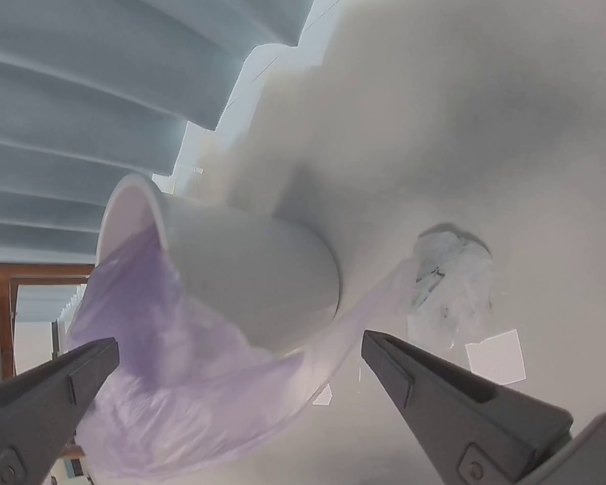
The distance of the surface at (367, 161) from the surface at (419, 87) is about 11cm.
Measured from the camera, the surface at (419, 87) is 27cm away.
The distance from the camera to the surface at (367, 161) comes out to 33cm.
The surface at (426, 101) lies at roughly 27cm from the camera.
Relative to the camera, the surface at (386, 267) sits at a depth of 31cm.
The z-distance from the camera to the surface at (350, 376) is 33cm.
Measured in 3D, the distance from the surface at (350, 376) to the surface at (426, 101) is 33cm.
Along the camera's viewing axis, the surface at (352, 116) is 33cm out.
